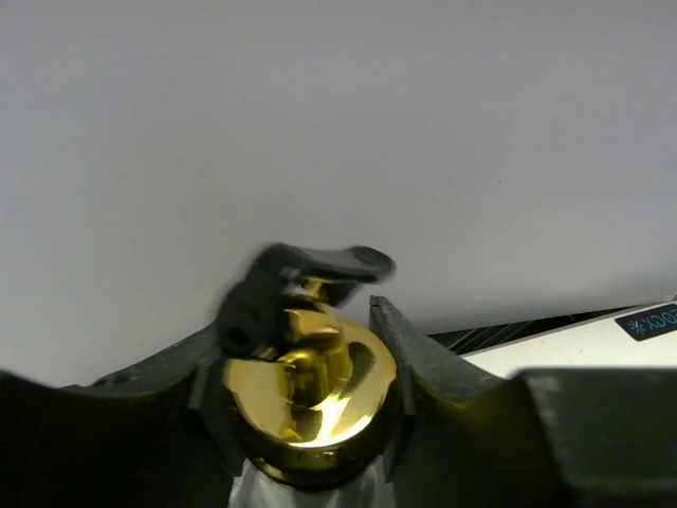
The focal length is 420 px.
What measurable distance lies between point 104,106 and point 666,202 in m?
0.480

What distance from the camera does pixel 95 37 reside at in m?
0.177

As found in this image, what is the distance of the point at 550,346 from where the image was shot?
44.1cm

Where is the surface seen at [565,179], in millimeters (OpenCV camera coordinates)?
(192, -64, 337)

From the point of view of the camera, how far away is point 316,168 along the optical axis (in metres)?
0.262

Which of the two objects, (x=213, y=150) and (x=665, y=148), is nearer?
(x=213, y=150)

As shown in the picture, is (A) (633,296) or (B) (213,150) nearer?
(B) (213,150)

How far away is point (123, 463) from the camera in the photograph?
0.061m

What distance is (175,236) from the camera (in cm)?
25.7

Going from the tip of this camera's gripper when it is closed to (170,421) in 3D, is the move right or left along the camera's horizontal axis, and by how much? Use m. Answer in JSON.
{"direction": "left", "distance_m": 0.024}

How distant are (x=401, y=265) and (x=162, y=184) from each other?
202 millimetres

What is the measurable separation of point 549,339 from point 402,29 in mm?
370

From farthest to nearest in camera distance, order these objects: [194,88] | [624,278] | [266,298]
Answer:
[624,278]
[194,88]
[266,298]

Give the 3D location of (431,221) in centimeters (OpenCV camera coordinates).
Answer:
(7.9, -2.9, 32.7)

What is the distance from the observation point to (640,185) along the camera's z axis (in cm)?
36.9

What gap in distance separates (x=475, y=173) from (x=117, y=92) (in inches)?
9.26

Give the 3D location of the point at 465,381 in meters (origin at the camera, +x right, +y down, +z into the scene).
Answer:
(0.023, 0.021, 0.072)

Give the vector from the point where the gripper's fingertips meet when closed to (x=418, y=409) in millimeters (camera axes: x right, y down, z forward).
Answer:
(23, 14, -65)

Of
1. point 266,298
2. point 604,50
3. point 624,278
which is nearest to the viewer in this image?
point 266,298

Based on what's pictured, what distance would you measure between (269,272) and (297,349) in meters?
0.020

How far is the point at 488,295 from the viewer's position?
42.7cm

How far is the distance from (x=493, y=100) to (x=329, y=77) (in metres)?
0.114

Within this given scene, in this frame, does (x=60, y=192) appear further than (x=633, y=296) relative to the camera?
No

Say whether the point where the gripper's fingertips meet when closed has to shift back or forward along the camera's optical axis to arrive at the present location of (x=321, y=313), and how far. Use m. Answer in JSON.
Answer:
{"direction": "back", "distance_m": 0.047}

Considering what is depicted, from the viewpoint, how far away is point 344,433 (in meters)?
0.091

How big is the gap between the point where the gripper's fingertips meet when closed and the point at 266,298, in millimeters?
51

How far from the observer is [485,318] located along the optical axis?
45.5cm
